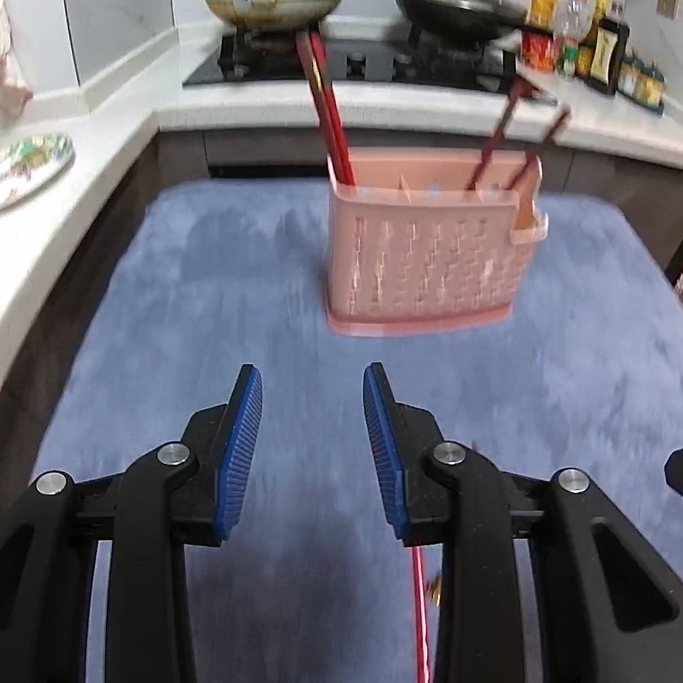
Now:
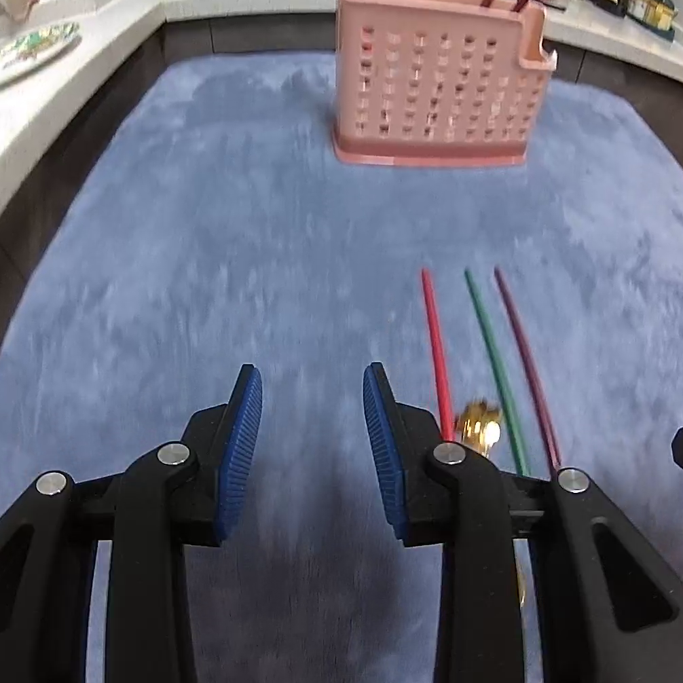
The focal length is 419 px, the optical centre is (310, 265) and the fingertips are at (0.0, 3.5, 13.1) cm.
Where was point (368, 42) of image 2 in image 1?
[360, 230]
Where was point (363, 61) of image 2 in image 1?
[355, 247]
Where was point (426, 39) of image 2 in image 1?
[418, 226]
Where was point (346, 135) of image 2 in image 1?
[339, 310]
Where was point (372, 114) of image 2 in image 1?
[364, 292]
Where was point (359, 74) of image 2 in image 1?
[351, 259]
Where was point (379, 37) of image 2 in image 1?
[372, 226]
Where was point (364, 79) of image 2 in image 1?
[356, 262]
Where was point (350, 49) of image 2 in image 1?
[343, 238]
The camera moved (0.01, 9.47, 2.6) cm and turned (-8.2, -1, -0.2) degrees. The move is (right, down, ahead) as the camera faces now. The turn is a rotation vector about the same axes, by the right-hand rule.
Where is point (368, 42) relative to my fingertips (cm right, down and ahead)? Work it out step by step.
Match in image 1: (360, 230)
Lens distortion: too large to triangulate
Depth by eye ≈ 26.8 cm
Right of the camera ≈ 4.1 cm
Down from the camera ≈ -16.0 cm
From the fingertips = (right, down, depth) − fingertips = (4.1, -16.0, 26.8) − (0.0, 3.5, 13.1) = (4.1, -19.5, 13.7) cm
Between the fingers? no
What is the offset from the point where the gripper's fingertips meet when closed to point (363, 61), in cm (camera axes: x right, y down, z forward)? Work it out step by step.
Match in image 1: (355, 247)
Lens distortion: too large to triangulate
Depth by eye ≈ 28.0 cm
Right of the camera ≈ 3.9 cm
Down from the camera ≈ -15.0 cm
From the fingertips = (right, down, depth) − fingertips = (3.9, -15.0, 28.0) − (0.0, 3.5, 13.1) = (3.9, -18.5, 14.9) cm
Between the fingers? no
